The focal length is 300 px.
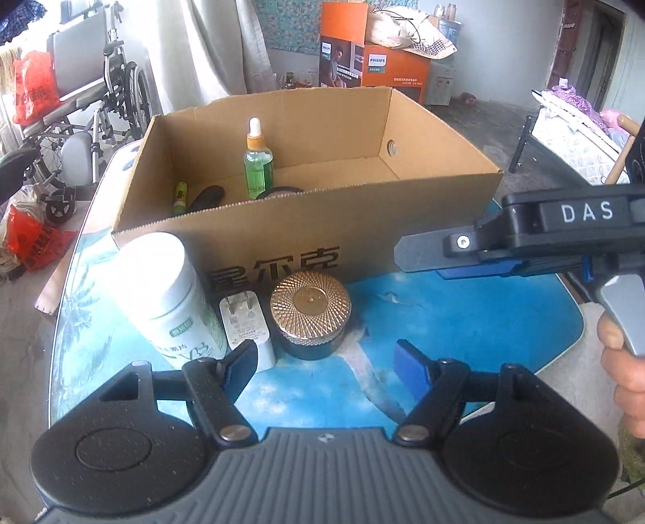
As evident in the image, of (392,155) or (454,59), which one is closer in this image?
(392,155)

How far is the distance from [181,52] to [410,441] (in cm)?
140.9

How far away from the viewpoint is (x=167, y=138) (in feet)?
1.008

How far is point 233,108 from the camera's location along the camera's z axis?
1.024 ft

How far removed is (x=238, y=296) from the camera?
0.705ft

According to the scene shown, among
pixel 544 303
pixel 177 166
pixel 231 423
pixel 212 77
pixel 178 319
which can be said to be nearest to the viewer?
pixel 231 423

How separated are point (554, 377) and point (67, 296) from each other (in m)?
0.545

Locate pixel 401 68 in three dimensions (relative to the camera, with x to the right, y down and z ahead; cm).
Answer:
(37.5, -102.9, 120.6)

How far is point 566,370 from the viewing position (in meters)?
0.238

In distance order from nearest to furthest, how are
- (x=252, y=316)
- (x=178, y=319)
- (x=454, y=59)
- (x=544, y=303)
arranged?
1. (x=178, y=319)
2. (x=252, y=316)
3. (x=544, y=303)
4. (x=454, y=59)

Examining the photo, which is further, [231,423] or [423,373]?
[423,373]

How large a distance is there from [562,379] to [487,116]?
257.9cm

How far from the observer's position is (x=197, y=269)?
7.87 inches

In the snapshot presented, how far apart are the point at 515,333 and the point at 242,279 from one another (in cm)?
26.9

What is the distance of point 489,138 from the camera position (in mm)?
1717

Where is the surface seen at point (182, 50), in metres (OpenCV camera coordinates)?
(-0.596, -0.930, 0.882)

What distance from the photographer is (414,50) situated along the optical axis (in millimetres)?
1118

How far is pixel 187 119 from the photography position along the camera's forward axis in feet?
0.985

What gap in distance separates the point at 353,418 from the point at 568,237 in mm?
184

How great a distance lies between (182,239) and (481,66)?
306.7cm

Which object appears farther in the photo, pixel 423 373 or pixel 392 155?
pixel 392 155

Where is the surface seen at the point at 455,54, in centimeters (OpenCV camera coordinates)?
(109.6, -186.7, 185.5)

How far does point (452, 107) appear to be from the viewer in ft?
6.698
